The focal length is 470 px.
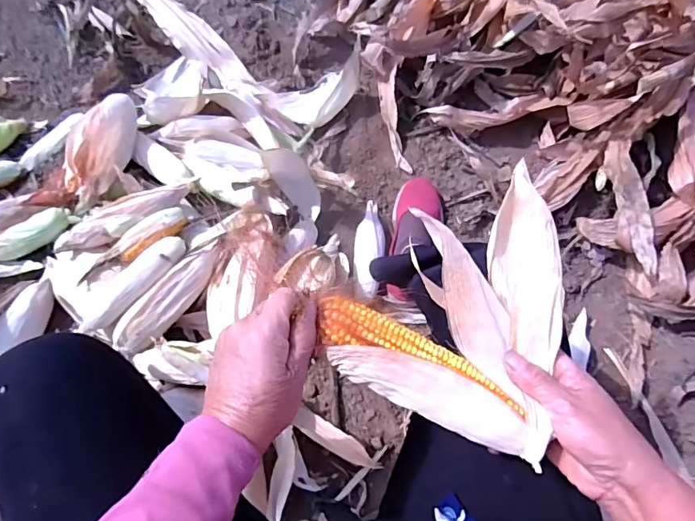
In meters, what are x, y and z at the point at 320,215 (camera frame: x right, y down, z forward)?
(-0.057, -0.094, 0.984)

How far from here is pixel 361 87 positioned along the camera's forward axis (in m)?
1.042

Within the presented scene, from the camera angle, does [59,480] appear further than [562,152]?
No

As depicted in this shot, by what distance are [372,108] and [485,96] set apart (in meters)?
0.254

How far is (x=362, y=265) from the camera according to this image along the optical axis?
895 millimetres

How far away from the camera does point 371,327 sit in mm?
353

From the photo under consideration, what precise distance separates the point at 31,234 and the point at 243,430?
75.0cm

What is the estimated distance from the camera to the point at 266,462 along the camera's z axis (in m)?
0.739

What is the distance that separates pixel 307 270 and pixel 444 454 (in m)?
0.431

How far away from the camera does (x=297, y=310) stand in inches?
13.33

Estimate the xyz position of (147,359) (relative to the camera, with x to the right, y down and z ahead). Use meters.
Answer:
(-0.339, 0.168, 0.792)

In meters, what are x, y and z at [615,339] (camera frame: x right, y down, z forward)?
(0.500, 0.148, 0.882)

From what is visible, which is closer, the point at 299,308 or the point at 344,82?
the point at 299,308

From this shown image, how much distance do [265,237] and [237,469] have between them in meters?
0.524

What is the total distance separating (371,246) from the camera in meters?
0.917

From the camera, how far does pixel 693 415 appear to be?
806 millimetres

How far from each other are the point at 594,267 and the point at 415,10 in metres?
0.638

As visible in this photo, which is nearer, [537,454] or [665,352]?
[537,454]

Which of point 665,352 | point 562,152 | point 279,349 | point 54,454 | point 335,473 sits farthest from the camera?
point 562,152

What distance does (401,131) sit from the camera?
0.996m

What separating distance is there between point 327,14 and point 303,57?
0.114 meters

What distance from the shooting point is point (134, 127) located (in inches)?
36.62

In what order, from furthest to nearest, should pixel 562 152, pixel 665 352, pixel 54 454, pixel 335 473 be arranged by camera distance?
pixel 562 152
pixel 665 352
pixel 335 473
pixel 54 454
